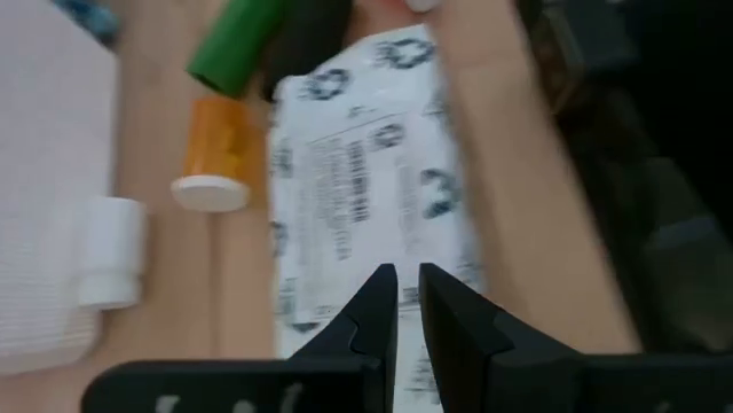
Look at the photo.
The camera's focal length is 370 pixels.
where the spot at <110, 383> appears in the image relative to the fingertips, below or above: Below.
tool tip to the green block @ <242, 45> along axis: 18.5 centimeters.
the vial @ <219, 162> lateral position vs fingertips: Left by 10.4 centimeters.
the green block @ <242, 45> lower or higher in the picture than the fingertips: Higher.
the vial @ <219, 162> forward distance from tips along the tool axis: 12.8 centimeters.
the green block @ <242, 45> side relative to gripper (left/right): Left.
